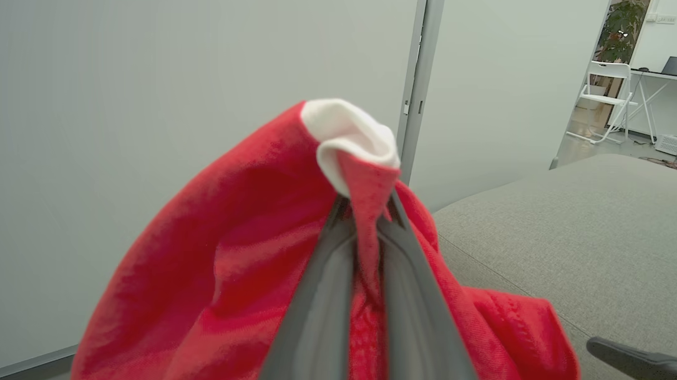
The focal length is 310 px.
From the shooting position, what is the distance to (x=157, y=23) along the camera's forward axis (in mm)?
420

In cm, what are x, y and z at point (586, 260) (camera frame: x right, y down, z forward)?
(36.9, 10.6, 42.8)

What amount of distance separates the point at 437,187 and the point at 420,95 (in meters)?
0.33

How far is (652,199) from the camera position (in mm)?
613

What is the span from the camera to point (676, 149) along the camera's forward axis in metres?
2.57

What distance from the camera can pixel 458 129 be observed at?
89.8 centimetres

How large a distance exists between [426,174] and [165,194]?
26.67 inches

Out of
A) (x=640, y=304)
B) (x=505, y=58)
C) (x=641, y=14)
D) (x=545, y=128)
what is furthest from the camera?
(x=641, y=14)

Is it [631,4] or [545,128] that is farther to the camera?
[631,4]

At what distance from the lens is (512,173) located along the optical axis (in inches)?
47.36

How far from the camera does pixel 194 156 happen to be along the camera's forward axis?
1.750 ft

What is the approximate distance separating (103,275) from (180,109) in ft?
1.04

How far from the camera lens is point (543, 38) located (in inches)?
36.65

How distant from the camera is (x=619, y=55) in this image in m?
3.05

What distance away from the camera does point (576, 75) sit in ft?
3.80

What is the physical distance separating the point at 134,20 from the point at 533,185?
0.81 m

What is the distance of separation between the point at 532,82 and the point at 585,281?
0.87 meters

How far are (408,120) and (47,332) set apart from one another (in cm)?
83.9

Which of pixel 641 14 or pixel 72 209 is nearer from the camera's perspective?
pixel 72 209

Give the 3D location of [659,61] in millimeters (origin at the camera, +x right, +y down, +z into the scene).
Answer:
(3332, -1318, 2706)

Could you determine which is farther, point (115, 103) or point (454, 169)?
point (454, 169)

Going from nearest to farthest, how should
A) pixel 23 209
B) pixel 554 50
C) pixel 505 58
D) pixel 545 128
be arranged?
pixel 23 209 → pixel 505 58 → pixel 554 50 → pixel 545 128

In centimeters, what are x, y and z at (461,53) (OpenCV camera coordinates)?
(33.2, -36.8, 76.9)
